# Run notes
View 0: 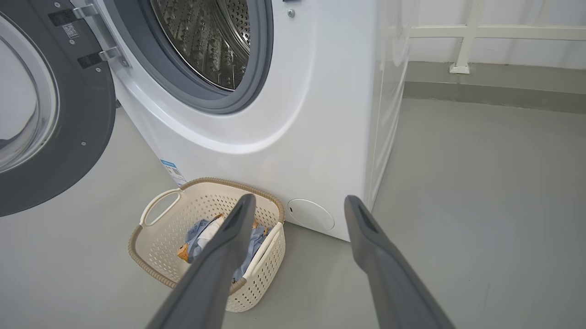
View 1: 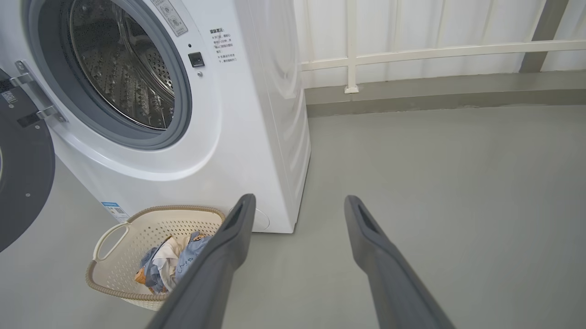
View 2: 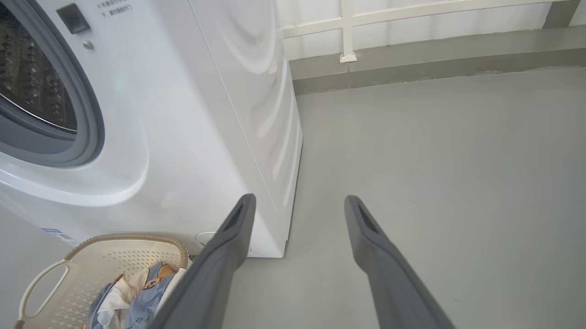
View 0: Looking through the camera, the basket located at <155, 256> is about 0.459 m away.
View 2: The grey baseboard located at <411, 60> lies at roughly 0.887 m from the camera.
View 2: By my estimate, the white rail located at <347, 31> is 0.914 m from the camera.
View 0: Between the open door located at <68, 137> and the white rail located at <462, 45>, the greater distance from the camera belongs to the white rail.
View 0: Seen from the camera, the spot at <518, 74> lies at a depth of 0.831 m.
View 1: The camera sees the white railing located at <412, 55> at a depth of 1.057 m.
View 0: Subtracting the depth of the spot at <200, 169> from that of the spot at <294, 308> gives -0.147 m.
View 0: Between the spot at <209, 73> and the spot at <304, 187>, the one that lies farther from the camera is the spot at <209, 73>.
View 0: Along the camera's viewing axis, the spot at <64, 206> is 0.747 m out.
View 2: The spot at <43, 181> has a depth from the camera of 0.376 m.
